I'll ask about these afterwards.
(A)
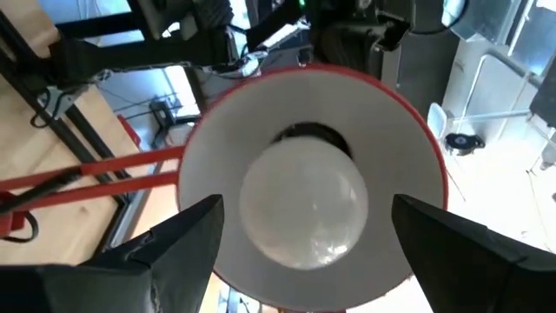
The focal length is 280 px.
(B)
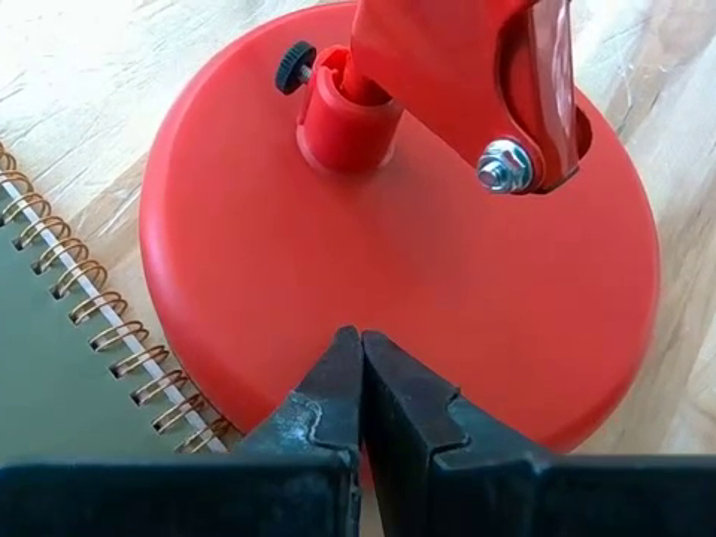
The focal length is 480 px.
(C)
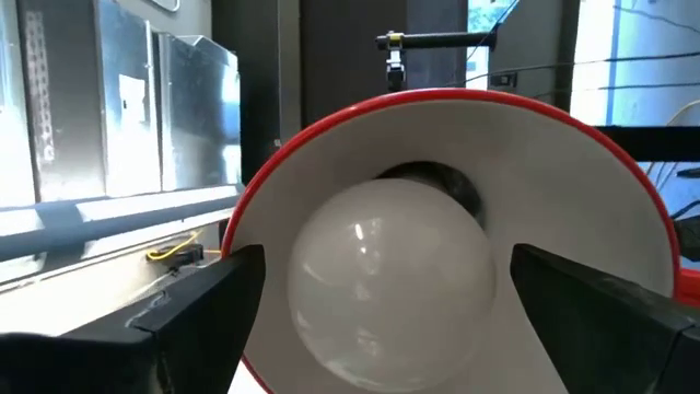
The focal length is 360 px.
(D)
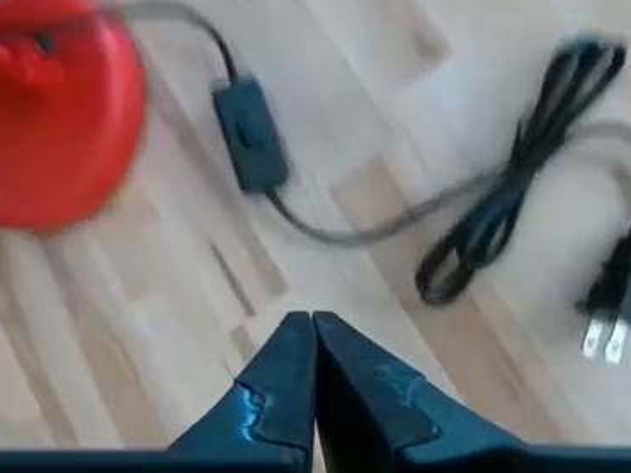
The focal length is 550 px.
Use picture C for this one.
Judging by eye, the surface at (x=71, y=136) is 149.2 centimetres from the camera.
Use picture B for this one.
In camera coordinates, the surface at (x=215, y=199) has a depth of 12.5 centimetres.
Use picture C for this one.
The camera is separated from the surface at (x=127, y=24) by 180.8 centimetres.
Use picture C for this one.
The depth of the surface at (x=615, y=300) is 6.9 centimetres.
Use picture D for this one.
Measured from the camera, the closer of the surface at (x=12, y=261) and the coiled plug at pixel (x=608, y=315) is the coiled plug at pixel (x=608, y=315).
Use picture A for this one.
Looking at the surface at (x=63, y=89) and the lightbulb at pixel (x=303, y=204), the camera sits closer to the lightbulb at pixel (x=303, y=204).
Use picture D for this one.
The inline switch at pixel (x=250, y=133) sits 27.9 centimetres from the camera.
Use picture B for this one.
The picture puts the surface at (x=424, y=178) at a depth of 14.4 centimetres.
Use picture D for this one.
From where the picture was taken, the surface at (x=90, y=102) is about 29.4 centimetres away.
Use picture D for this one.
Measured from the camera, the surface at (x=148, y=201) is 30.6 centimetres away.
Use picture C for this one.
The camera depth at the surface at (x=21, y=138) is 130.4 centimetres.
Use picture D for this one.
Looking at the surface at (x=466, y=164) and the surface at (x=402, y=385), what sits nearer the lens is the surface at (x=402, y=385).
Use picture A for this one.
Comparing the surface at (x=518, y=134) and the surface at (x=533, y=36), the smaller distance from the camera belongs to the surface at (x=533, y=36).
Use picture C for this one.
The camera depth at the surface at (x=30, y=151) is 133.3 centimetres.
